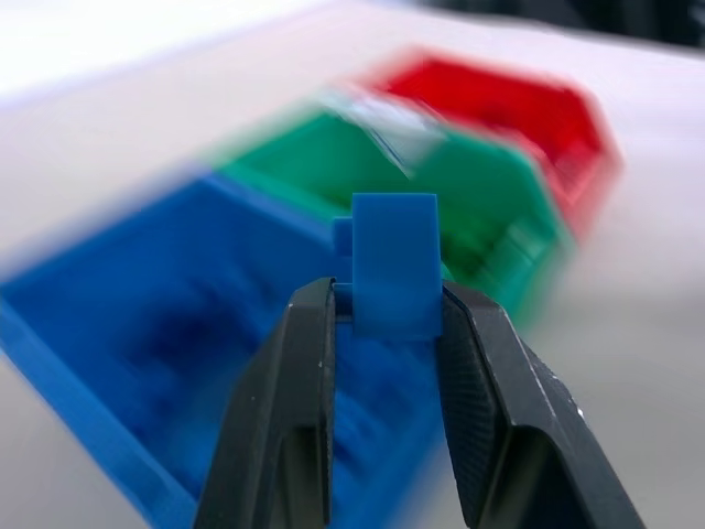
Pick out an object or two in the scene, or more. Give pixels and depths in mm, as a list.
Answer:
- blue block (393, 266): 88 mm

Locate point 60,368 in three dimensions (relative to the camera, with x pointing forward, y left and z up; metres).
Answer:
(0.146, 0.099, -0.035)

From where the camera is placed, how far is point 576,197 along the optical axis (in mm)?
279

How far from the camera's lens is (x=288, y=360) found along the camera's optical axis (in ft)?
0.215

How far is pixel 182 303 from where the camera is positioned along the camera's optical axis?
22.3cm

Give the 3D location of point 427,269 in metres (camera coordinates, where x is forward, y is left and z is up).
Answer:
(0.087, -0.015, -0.001)

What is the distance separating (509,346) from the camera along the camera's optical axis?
66 mm

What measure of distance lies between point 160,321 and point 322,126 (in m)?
0.154

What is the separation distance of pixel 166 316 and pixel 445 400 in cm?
17.7

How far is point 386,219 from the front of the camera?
90mm

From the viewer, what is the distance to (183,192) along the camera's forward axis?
21.6 centimetres

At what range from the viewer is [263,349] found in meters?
0.070

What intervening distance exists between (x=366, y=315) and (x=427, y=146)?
0.679ft

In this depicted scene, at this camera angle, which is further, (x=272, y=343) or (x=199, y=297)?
(x=199, y=297)

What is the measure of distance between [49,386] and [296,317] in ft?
0.401

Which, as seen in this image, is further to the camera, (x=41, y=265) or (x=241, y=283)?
(x=241, y=283)

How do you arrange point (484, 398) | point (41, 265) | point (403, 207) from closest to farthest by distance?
point (484, 398) → point (403, 207) → point (41, 265)

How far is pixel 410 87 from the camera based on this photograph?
36.4 cm
